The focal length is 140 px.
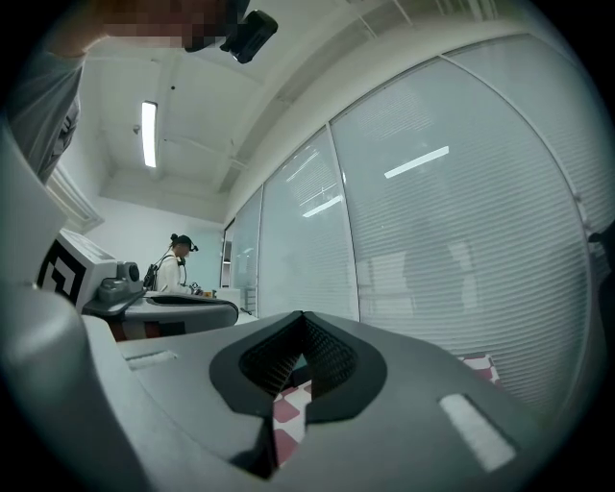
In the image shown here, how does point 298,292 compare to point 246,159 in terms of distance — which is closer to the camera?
point 298,292

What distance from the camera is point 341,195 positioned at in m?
0.808

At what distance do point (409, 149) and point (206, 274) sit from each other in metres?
3.434

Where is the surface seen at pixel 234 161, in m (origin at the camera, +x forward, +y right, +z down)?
(2.234, -1.296, -1.444)

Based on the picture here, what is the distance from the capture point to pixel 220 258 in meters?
2.832

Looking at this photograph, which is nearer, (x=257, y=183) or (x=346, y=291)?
(x=346, y=291)

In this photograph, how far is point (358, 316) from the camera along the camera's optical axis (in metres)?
0.610

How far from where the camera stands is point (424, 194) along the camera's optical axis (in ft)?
1.606

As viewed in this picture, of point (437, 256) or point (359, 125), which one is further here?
point (359, 125)

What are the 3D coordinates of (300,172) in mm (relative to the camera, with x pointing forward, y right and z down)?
(1154, -63, -595)

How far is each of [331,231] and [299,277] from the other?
37.8 centimetres

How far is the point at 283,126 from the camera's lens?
63.11 inches

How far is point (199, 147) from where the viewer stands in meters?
1.979

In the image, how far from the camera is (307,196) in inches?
40.90

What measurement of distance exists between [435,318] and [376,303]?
0.250m

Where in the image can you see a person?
[177,265]

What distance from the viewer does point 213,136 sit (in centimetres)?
184.3

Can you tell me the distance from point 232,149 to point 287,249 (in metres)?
2.210
